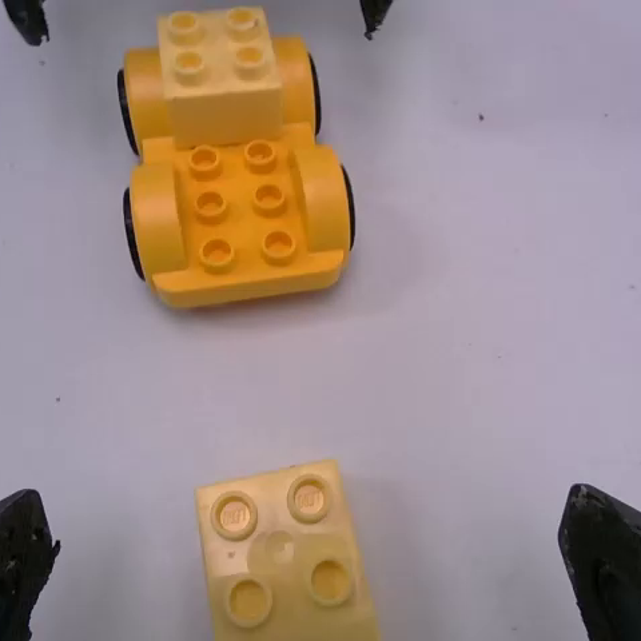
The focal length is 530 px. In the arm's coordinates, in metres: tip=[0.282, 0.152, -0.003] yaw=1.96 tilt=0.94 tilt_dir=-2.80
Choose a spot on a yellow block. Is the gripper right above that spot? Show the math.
Yellow block: at (281, 554)
Where the gripper would land: (302, 528)
Error right in the image: about -0.005 m
Error up in the image: about -0.006 m
Image right, in the arm's axes = (cos(yaw), sin(yaw)) = (cos(1.96), sin(1.96)) = (-0.379, 0.925)
Image up, in the arm's axes = (-sin(yaw), cos(yaw)) = (-0.925, -0.379)
Move = error right * image right + error up * image up = -0.005 * (-0.379, 0.925) + (-0.006) * (-0.925, -0.379) = (0.007, -0.002) m
New position = tip + move = (0.282, 0.152) + (0.007, -0.002) = (0.289, 0.150) m
Distance to move = sqrt(0.007^2 + (-0.002)^2) = 0.007 m
Lined up (within 0.02 m)? 0.007 < 0.02, so yes
